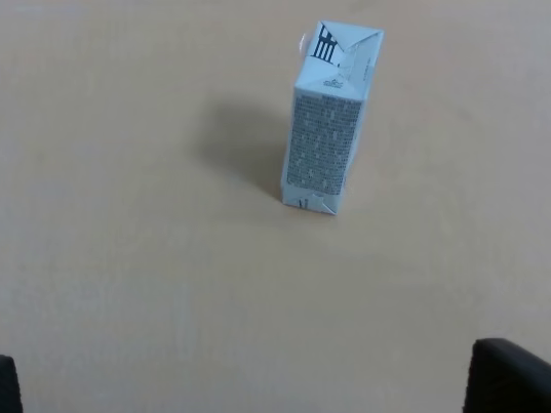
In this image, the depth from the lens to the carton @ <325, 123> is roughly 36.9 centimetres.
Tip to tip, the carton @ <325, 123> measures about 12.3 centimetres.
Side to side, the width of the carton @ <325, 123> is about 4.2 centimetres.
